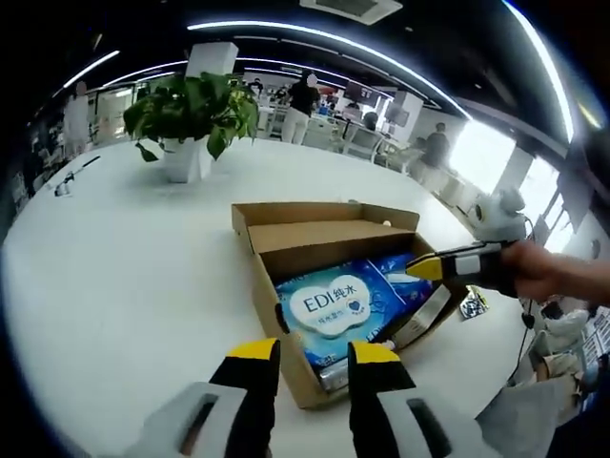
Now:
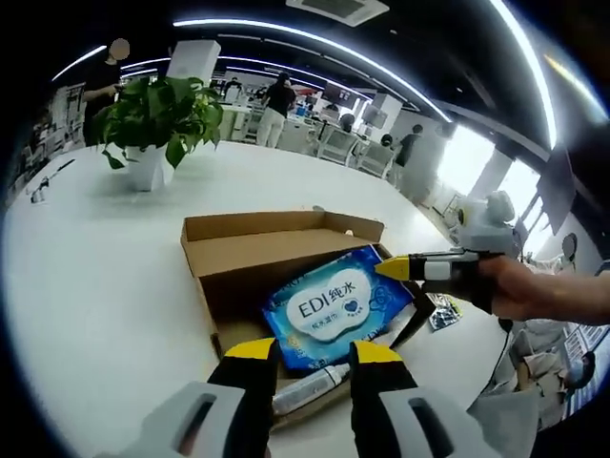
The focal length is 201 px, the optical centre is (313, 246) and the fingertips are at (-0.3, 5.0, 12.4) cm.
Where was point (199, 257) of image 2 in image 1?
[258, 236]
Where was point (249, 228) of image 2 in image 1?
[297, 216]
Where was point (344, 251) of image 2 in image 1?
[385, 237]
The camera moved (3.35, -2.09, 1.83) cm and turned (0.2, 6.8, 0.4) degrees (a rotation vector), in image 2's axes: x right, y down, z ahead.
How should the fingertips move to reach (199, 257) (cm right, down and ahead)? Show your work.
Same point in image 1: (258, 236)
Lens distortion: too large to triangulate
Estimated depth ~ 21.7 cm
Right of the camera ~ -14.0 cm
Down from the camera ~ 1.3 cm
Offset = (right, down, depth) - fingertips = (-14.0, 1.3, 21.7) - (-0.3, 5.0, 12.4) = (-13.7, -3.7, 9.3) cm
Would the fingertips close on that exact spot? no
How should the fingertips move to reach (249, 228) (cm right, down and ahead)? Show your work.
Same point in image 1: (297, 216)
Lens distortion: too large to triangulate
Estimated depth ~ 34.5 cm
Right of the camera ~ -11.5 cm
Down from the camera ~ -3.2 cm
Offset = (right, down, depth) - fingertips = (-11.5, -3.2, 34.5) - (-0.3, 5.0, 12.4) = (-11.2, -8.2, 22.1) cm
Would the fingertips close on that exact spot? no
